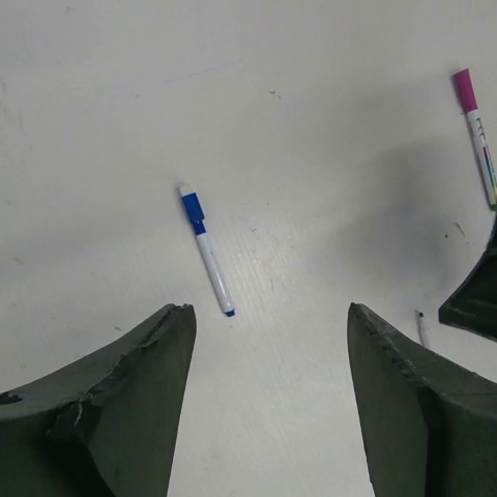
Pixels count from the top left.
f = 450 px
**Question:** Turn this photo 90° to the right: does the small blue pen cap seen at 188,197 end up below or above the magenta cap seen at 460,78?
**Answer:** Above.

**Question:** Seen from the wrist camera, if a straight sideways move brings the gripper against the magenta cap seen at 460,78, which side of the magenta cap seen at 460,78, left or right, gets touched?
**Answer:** Left.

